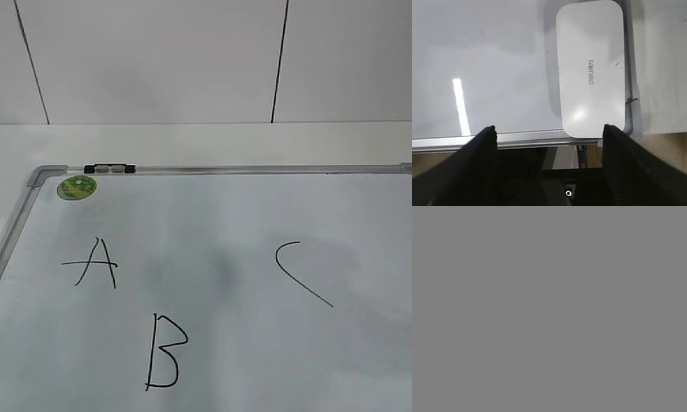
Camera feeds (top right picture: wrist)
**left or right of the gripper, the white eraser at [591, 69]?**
right

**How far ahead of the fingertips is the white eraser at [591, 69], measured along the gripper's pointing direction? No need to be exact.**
approximately 0.10 metres

